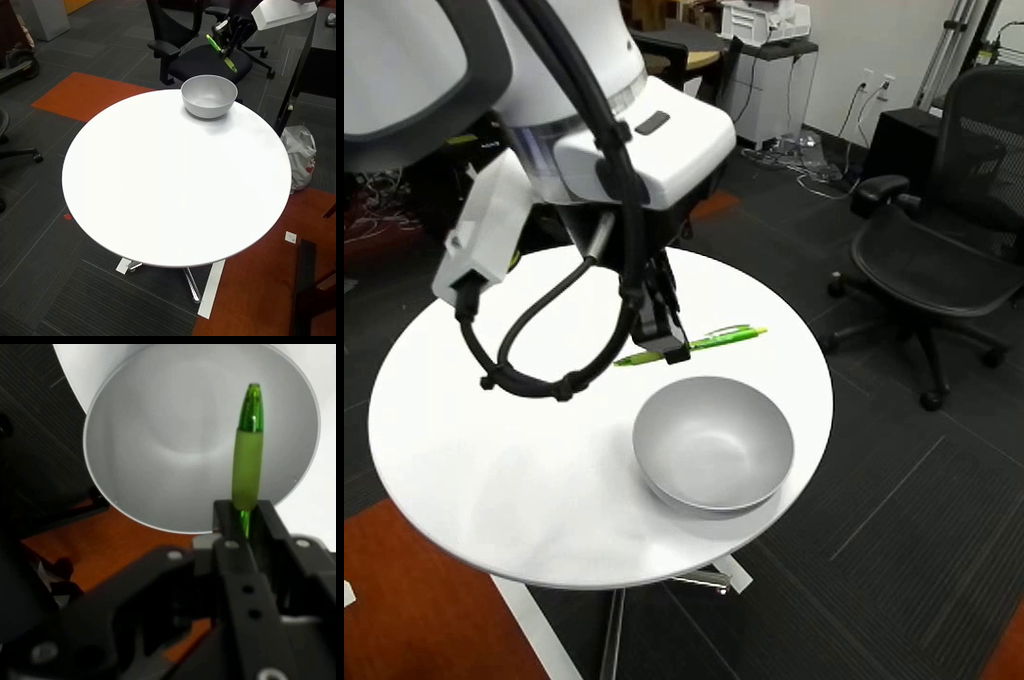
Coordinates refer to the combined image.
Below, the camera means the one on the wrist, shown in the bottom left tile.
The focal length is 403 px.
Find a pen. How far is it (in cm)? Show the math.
Location: (248, 465)
Edge pixels: (233, 459), (261, 461)
Apparent size = √((261 - 233)² + (461 - 459)²) = 28 px
True size ≈ 1.1 cm
Depth = focal length · true size / apparent size = 403 · 1.1 / 28 = 15.8 cm
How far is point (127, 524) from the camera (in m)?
1.514
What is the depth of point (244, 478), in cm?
16.2
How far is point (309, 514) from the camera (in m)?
0.426
